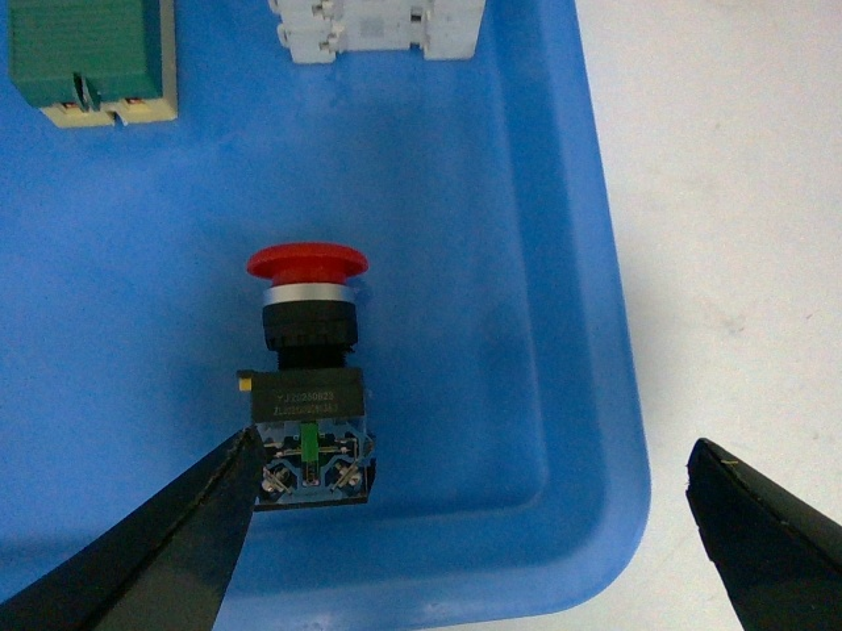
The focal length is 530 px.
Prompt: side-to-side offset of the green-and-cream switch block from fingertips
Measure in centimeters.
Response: 11.6 centimetres left

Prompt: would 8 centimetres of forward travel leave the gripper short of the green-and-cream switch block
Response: Yes

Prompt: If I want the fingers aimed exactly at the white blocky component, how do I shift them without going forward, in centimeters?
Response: 2.6 centimetres left and 6.8 centimetres up

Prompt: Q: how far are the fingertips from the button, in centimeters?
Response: About 6.5 centimetres

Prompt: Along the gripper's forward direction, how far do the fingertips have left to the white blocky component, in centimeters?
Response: About 15.0 centimetres

